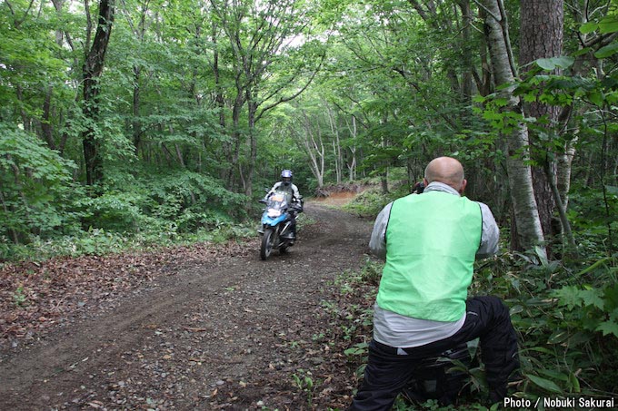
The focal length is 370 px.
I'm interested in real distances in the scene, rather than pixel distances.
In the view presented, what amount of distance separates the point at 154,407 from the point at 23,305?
323 cm

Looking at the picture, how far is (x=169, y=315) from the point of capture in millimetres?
4871

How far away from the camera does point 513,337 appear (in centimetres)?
243

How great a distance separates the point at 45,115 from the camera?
418 inches

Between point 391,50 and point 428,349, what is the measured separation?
32.7 feet

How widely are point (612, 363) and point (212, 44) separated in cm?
1408

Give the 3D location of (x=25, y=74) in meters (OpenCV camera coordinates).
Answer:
(-6.00, -2.78, 7.75)

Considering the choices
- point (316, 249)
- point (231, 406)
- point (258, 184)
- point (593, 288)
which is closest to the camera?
point (593, 288)

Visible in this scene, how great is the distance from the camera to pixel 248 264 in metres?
7.70

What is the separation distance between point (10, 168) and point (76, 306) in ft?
13.7

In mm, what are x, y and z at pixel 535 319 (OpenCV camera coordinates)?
(1747, 882, 2816)

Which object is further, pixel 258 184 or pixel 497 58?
pixel 258 184

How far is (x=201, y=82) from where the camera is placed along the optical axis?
15.4 metres

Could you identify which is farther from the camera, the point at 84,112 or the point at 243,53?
the point at 243,53

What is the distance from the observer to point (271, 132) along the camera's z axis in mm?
34031

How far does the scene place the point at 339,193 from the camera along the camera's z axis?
112ft

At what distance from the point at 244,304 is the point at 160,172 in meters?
9.32

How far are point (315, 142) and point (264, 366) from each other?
3585cm

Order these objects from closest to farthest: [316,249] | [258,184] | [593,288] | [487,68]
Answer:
[593,288] → [487,68] → [316,249] → [258,184]

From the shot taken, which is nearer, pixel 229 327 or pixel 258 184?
pixel 229 327

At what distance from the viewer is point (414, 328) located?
86.2 inches

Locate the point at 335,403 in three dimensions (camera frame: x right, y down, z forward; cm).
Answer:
(22, 163, 301)

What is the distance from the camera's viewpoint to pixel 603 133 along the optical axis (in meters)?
3.03
